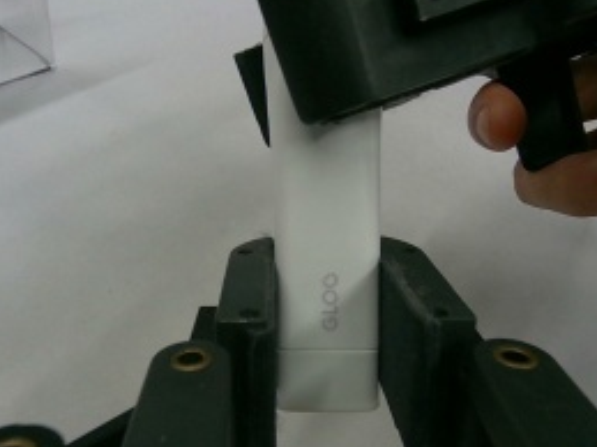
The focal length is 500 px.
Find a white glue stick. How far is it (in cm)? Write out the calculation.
Location: (328, 270)
Endpoints: (277, 221), (376, 217)
Apparent size = √((376 − 277)² + (221 − 217)²) = 99 px
Real size ≈ 1.6 cm
Distance from the camera = focal length × real size / apparent size = 500 × 1.6 / 99 = 8.1 cm
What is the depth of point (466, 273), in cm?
21.9
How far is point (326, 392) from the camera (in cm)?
8.1
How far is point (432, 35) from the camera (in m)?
0.08
